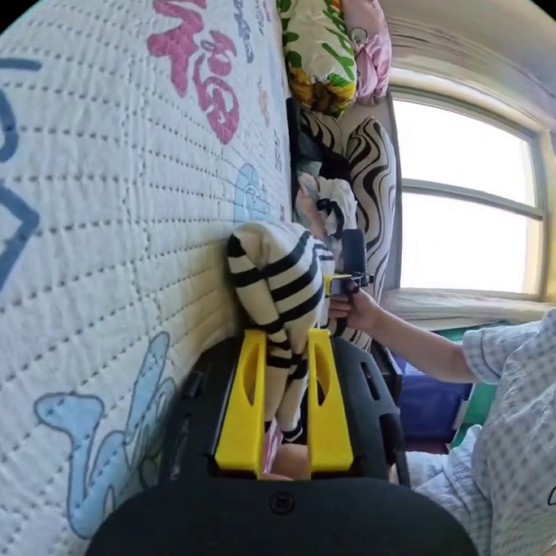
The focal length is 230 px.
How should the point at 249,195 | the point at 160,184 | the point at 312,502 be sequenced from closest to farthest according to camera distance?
the point at 312,502 → the point at 160,184 → the point at 249,195

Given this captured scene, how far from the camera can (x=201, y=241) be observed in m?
0.129

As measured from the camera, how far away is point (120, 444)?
0.180 feet

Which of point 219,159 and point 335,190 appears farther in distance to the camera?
point 335,190

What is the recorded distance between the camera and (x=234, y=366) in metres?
0.091

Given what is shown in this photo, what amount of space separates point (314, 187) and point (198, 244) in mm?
606

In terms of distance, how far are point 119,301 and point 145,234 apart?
0.029 metres

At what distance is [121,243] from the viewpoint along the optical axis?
2.77 inches

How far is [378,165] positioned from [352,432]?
1.006m

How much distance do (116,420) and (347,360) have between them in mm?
95

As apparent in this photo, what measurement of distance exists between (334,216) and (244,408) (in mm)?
648

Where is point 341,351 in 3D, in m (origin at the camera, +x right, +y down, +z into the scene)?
(0.029, 0.033, 0.096)

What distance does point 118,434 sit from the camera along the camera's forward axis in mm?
55

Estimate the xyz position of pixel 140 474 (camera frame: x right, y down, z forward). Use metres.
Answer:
(-0.057, 0.074, 0.058)

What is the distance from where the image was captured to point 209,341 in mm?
132

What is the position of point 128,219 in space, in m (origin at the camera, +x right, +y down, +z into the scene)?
(-0.054, -0.023, 0.073)

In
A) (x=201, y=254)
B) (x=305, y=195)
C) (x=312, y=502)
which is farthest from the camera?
(x=305, y=195)

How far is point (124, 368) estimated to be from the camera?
0.219 feet

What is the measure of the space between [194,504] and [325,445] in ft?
0.138

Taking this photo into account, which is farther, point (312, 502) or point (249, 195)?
point (249, 195)

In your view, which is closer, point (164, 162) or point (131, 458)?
point (131, 458)

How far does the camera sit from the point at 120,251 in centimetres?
7.0

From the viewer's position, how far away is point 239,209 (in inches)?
7.61
